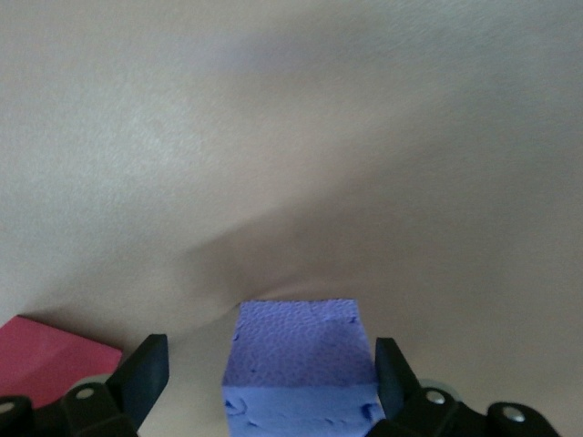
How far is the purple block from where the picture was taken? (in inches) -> 5.4 inches.
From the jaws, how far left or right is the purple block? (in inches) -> Right: 0.5 inches.
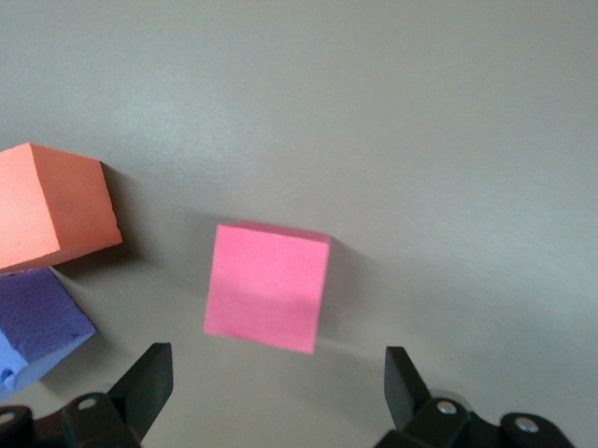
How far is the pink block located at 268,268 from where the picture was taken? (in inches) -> 7.4 inches.
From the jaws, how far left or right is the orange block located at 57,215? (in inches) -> Left: 5.0 inches.
